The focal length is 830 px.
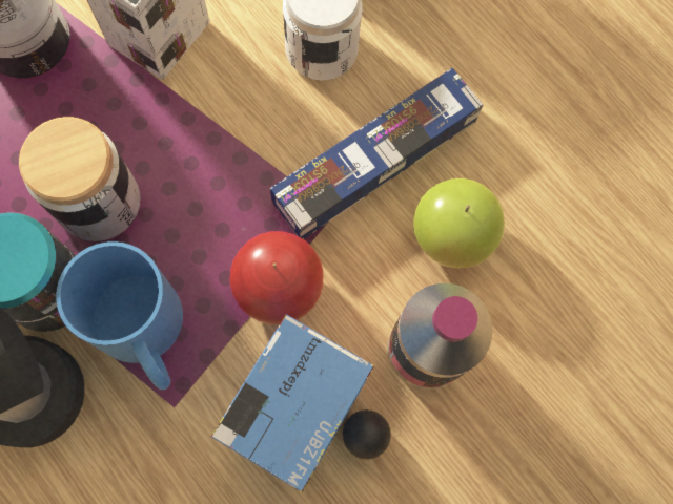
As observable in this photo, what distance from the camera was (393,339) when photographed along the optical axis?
0.659 metres

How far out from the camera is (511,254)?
0.739 metres

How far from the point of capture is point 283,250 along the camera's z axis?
0.661 m

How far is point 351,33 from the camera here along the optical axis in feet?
2.334

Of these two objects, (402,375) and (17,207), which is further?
(17,207)

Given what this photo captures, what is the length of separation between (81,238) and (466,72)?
15.21 inches

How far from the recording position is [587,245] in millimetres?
744

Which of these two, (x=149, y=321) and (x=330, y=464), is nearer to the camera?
(x=149, y=321)

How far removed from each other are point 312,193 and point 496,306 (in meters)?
0.190

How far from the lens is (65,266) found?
0.642m

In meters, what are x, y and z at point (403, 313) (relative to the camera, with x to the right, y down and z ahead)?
(0.050, 0.046, 0.616)

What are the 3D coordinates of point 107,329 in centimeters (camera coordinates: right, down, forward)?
(-19.6, 6.6, 70.7)

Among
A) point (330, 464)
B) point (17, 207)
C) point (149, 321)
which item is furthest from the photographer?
point (17, 207)

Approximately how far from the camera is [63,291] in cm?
62.3

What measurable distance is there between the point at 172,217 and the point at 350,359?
0.282 m

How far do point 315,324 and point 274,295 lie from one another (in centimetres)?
7.6

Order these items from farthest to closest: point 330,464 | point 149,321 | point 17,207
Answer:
point 17,207, point 330,464, point 149,321

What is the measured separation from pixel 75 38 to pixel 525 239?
46.1 centimetres

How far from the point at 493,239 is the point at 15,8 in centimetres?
43.4

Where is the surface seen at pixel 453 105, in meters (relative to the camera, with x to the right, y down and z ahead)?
(0.104, -0.130, 0.733)

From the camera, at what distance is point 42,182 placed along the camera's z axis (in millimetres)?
629

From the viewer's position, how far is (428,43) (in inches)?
31.19
